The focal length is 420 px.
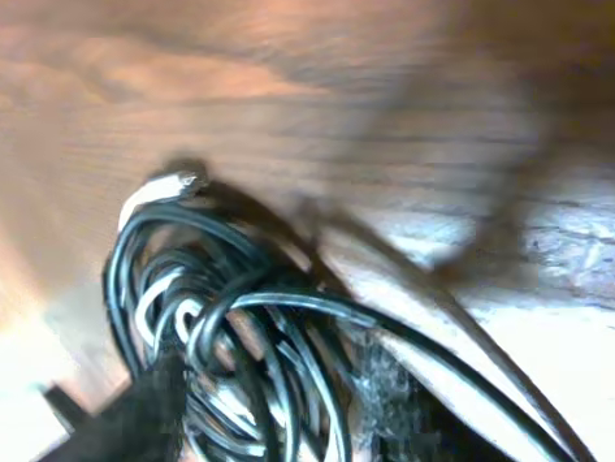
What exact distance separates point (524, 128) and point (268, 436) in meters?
0.101

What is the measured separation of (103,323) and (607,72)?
0.291 meters

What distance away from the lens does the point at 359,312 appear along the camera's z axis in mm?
108

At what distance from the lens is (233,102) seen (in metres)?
0.110

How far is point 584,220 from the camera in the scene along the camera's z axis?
7.5 cm

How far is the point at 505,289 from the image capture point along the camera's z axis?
0.294 feet

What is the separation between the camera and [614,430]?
0.090m

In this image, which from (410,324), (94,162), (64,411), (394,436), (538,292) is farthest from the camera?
(64,411)

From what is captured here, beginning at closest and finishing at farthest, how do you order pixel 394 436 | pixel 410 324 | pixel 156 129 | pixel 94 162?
1. pixel 394 436
2. pixel 410 324
3. pixel 156 129
4. pixel 94 162

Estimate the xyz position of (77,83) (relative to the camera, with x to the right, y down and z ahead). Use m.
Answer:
(-0.088, -0.056, 0.152)

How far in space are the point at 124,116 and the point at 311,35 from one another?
0.086m

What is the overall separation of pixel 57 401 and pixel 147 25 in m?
0.589

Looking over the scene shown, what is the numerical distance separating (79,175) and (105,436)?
16.1cm

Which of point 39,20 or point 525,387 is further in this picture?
point 39,20

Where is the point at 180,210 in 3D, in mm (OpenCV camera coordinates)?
(-42, -7, 134)

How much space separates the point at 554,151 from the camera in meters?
0.073

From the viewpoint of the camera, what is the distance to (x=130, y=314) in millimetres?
175

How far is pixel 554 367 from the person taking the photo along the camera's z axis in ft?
0.300

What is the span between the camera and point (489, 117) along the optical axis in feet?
0.250

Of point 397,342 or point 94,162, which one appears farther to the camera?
point 94,162

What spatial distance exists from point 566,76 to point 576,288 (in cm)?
3.8

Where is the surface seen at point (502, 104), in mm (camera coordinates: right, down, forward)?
(32, -21, 74)

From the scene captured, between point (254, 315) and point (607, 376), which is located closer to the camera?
point (607, 376)
